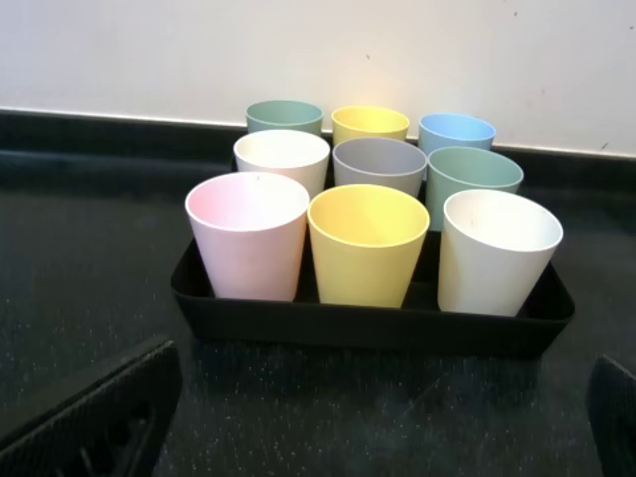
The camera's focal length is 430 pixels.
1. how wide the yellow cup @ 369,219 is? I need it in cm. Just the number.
6.5
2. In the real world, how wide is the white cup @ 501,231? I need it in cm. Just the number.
6.4
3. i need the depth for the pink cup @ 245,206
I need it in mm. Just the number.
304
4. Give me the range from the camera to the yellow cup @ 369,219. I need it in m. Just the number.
0.299
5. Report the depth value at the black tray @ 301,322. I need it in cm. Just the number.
27.0
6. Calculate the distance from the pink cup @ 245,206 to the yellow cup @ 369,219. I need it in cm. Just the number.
8.8
